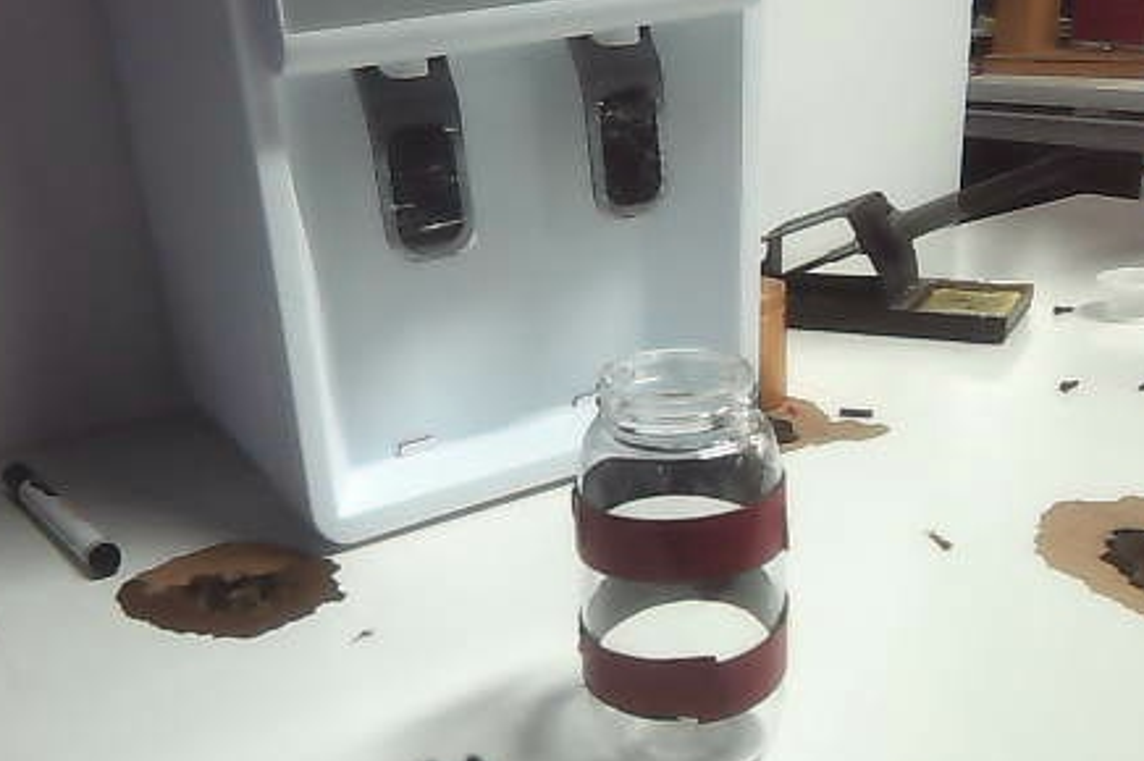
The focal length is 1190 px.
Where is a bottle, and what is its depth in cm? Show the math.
Pixel: (678, 499)
Edges: (586, 568), (783, 568)
Size in the image = 783 - 586 = 197 px
True size ≈ 5.9 cm
Distance = focal length × true size / size in the image = 1190 × 5.9 / 197 = 35.6 cm
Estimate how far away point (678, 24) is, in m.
0.533
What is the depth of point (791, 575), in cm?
49.2
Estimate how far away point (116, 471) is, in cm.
70.3
